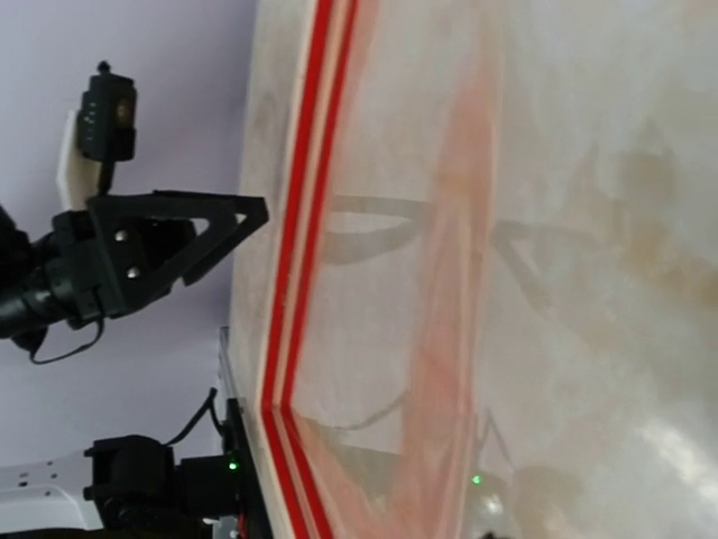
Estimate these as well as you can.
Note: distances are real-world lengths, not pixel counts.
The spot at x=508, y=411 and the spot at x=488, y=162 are 7.3 cm apart.
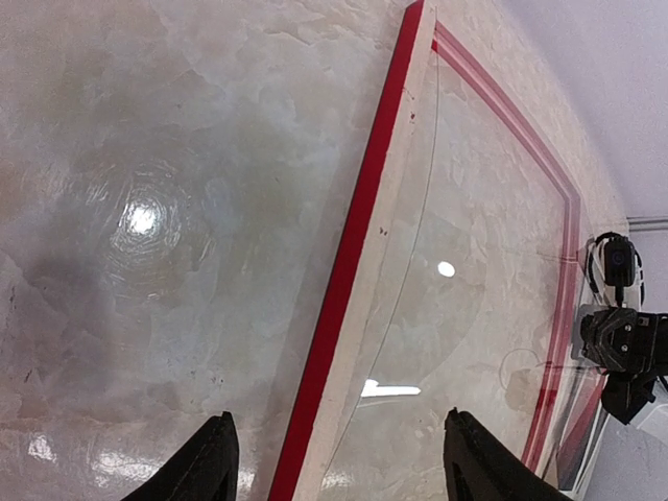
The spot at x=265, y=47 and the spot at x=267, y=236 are 10.0 cm apart.
